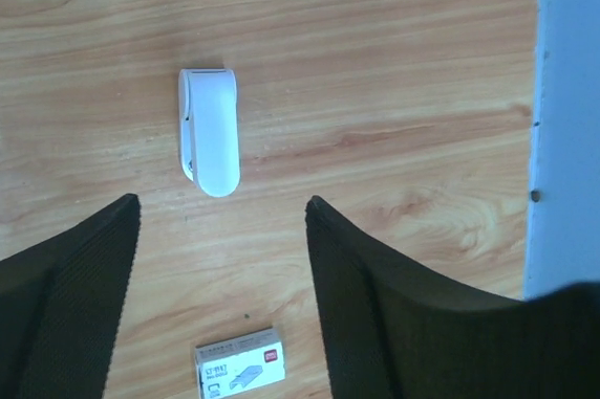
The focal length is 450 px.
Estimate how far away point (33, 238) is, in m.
0.25
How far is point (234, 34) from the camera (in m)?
0.25
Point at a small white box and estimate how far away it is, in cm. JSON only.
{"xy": [238, 362], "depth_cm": 28.3}
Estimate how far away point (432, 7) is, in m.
0.28
